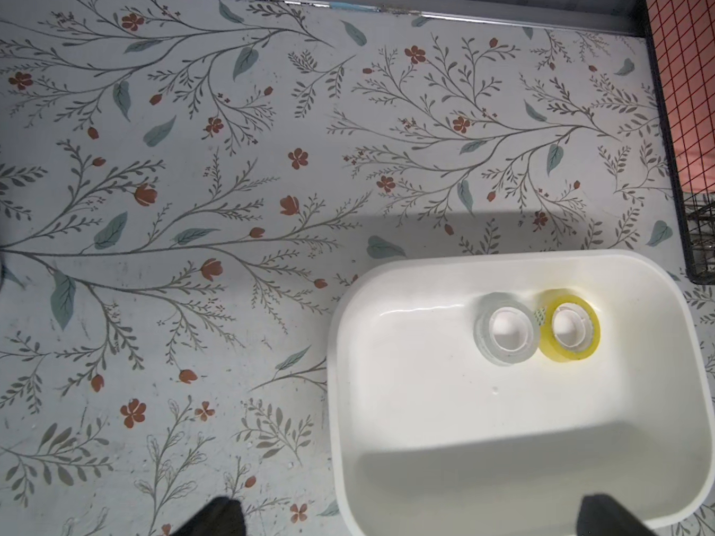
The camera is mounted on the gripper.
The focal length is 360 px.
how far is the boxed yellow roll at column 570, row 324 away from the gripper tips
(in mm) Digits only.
240

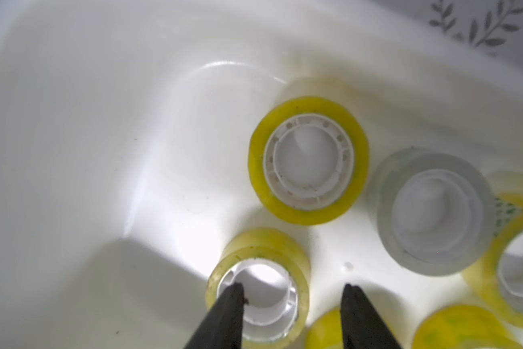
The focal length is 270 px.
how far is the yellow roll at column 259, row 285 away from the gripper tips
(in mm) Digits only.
42

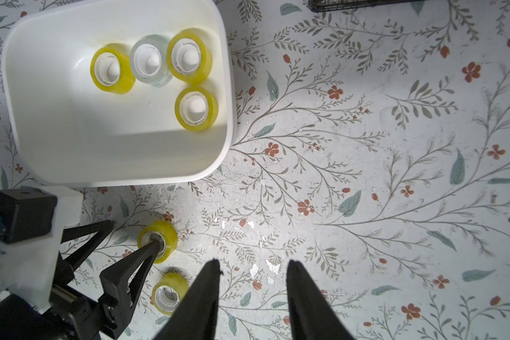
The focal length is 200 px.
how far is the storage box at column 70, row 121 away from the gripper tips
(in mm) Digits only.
315

